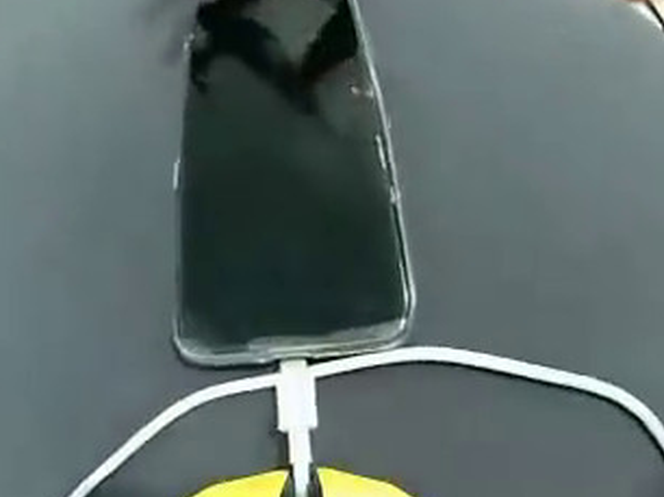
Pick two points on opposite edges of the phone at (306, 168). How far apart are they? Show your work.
True size ≈ 7.6 cm
Opposite edges: (177, 187), (391, 156)
Size in the image = sqrt((391 - 177)^2 + (187 - 156)^2) = 216 px
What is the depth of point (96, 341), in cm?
15.2
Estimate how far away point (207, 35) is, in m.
0.183
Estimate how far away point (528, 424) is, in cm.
11.7
